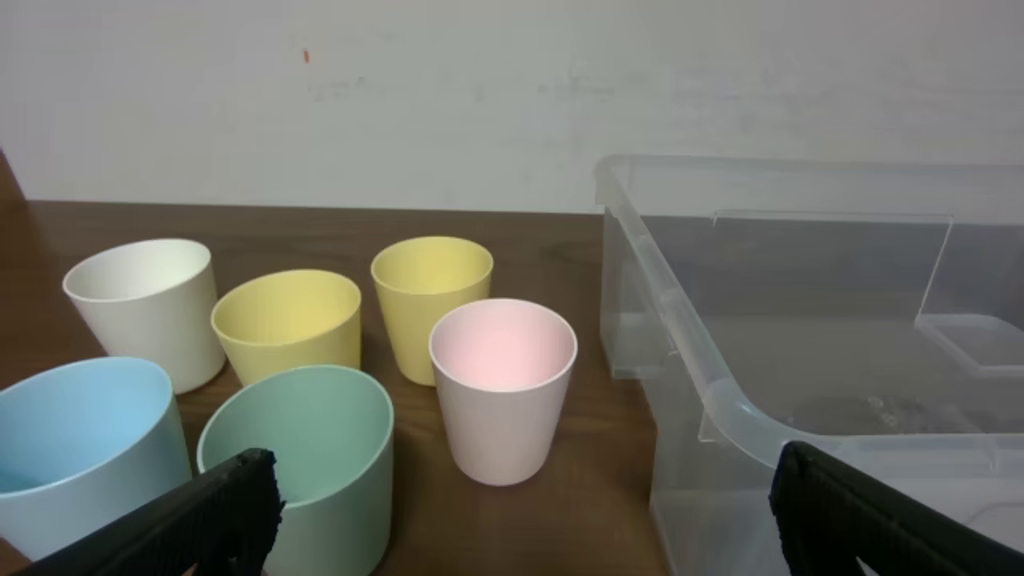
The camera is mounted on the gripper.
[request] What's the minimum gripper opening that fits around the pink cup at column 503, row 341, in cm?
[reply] 7
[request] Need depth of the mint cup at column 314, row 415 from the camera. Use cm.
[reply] 25
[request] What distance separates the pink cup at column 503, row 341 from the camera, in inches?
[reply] 12
